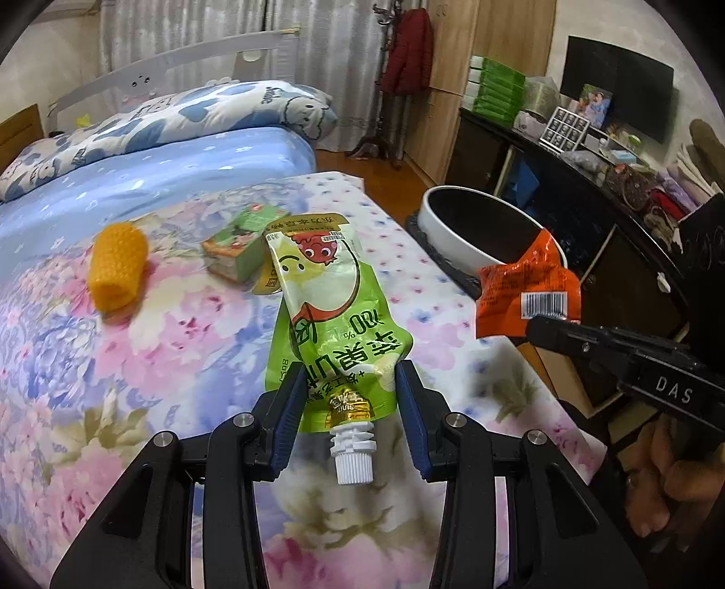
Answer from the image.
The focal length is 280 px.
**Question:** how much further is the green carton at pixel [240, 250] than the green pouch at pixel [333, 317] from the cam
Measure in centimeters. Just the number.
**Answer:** 9.1

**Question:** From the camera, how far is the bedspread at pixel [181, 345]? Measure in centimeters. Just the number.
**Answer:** 18.8

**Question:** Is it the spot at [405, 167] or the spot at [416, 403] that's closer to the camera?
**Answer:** spot at [416, 403]

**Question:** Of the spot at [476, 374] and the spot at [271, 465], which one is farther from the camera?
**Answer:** spot at [476, 374]

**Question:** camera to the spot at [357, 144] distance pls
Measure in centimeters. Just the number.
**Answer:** 205.1

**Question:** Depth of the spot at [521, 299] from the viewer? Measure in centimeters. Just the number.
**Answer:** 13.8

